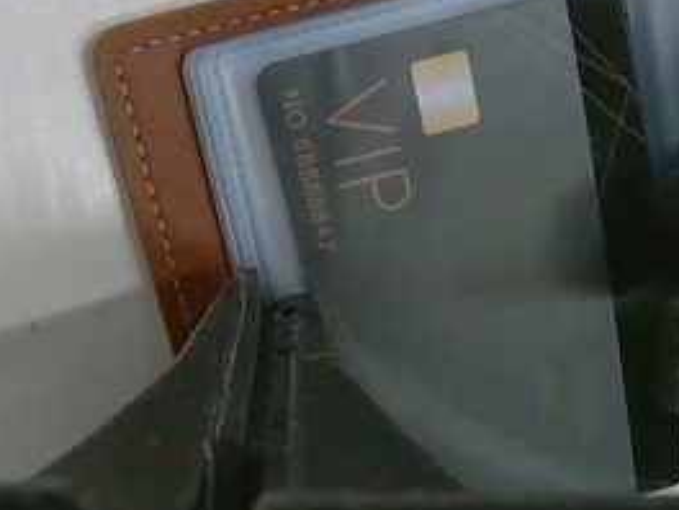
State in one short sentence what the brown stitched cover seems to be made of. The brown cover seems to be made of leather or imitation leather.
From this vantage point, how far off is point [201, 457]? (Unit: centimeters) about 8.5 centimetres
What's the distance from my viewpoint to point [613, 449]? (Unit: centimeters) about 17.1 centimetres
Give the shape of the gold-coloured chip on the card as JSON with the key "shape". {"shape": "rounded rectangle"}
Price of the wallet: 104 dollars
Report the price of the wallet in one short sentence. The wallet costs 104 dollars.
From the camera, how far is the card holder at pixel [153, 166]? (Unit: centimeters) about 14.3 centimetres
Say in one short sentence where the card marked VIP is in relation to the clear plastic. The VIP card is inside a clear plastic sleeve.
